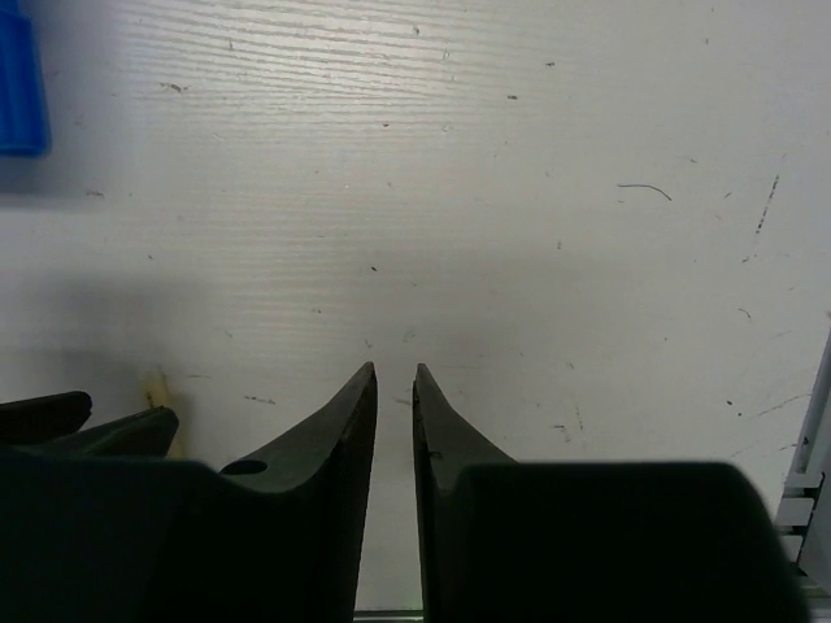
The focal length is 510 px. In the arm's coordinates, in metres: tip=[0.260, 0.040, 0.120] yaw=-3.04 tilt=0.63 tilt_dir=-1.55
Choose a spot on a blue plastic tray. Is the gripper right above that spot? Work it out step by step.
Blue plastic tray: pixel (24, 123)
Going straight down, the gripper lands at: (391, 295)
Error right in the image ~ -0.151 m
Error up in the image ~ 0.078 m
Image right, in the arm's axes = (cos(yaw), sin(yaw)) = (cos(-3.04), sin(-3.04)) = (-0.995, -0.101)
Image up, in the arm's axes = (-sin(yaw), cos(yaw)) = (0.101, -0.995)
Move = error right * image right + error up * image up = -0.151 * (-0.995, -0.101) + 0.078 * (0.101, -0.995) = (0.158, -0.062) m
Target = tip + move = (0.260, 0.040) + (0.158, -0.062) = (0.418, -0.022) m
Distance to move = sqrt(0.158**2 + (-0.062)**2) = 0.170 m
Lined up (within 0.02 m)? 0.170 >= 0.02, so no
